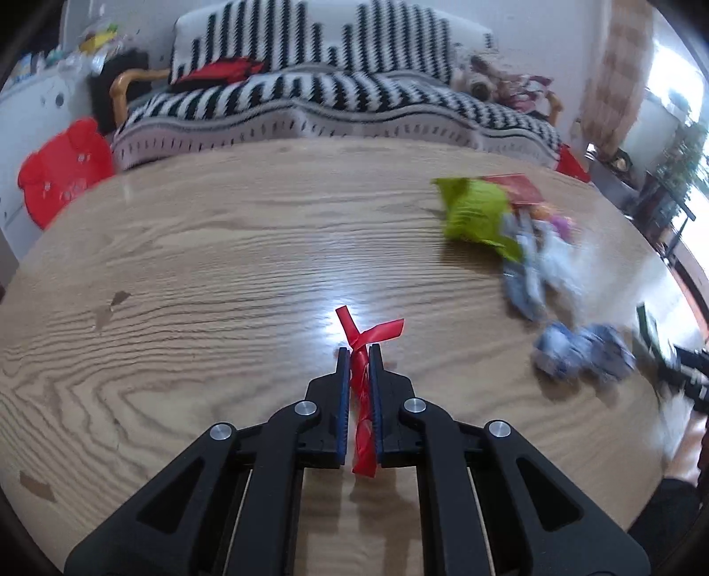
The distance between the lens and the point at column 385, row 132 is 691 mm.
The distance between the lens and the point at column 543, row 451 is 111 mm.
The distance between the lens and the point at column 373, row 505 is 97 mm.
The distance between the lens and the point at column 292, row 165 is 295 mm.
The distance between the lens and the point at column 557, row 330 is 140 mm.
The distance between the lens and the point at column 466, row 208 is 196 mm.
